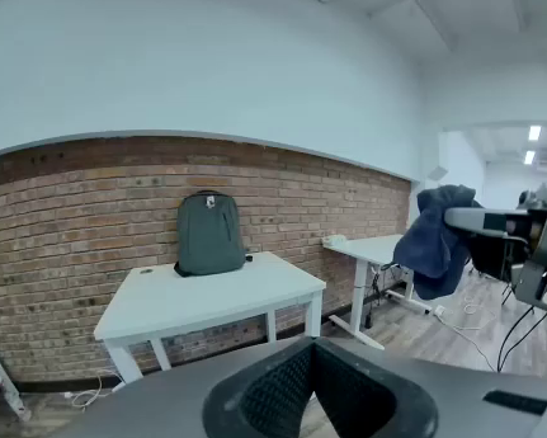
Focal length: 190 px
Identify the one closer to the camera: the cloth at (437, 240) or the spot at (366, 265). I'd say the cloth at (437, 240).
Identify the one closer to the camera: the spot at (371, 202) or the backpack at (210, 234). I'd say the backpack at (210, 234).
Identify the one closer to the camera: the spot at (369, 235) or the spot at (303, 137). I'd say the spot at (303, 137).
Identify the one closer to the camera: the spot at (386, 185) or the spot at (325, 400). I'd say the spot at (325, 400).
How far from the spot at (369, 235) is the backpack at (210, 234)? No need to be exact. Somewhere around 147 cm.
Not the pixel distance, the real one: how far is the cloth at (437, 240) from the spot at (386, 185)? No need to be exact. I get 186 cm.
How far does the camera sit from the spot at (201, 86)? No need to be exact. It's 89 cm away.
